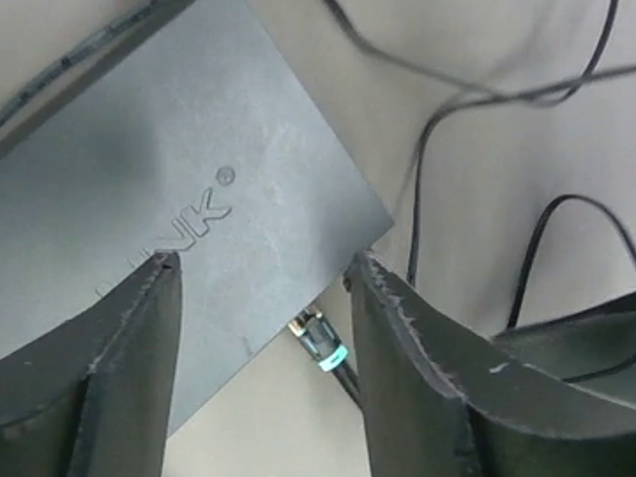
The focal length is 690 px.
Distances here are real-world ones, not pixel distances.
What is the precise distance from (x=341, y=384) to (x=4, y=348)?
130 mm

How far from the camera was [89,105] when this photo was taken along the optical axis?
177 mm

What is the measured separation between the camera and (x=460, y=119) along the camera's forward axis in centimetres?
26.8

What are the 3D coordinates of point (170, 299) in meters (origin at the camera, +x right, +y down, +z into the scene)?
(-0.028, 0.012, 0.132)

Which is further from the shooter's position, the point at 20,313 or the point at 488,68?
the point at 488,68

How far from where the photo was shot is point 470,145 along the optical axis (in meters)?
0.273

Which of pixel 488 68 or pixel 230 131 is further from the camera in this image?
pixel 488 68

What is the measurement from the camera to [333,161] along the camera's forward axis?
21.7 centimetres

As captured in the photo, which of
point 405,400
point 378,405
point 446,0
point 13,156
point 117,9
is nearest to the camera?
point 405,400

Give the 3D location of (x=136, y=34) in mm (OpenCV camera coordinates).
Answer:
(-52, -59, 192)

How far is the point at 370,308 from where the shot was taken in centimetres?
12.1

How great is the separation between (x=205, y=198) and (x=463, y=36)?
0.123m

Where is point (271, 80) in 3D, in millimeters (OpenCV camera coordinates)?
(-14, -46, 199)

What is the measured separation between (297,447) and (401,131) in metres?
0.128

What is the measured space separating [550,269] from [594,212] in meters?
0.033

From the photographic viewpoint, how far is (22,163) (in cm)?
17.3

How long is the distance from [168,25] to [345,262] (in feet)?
0.313

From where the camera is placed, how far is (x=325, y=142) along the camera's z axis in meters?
0.214

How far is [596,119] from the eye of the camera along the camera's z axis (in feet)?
0.983

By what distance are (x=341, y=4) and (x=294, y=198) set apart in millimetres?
72

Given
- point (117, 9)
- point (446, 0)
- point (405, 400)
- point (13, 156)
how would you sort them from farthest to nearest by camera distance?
1. point (446, 0)
2. point (117, 9)
3. point (13, 156)
4. point (405, 400)

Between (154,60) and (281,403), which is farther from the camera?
(281,403)

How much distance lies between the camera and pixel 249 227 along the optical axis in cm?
21.0
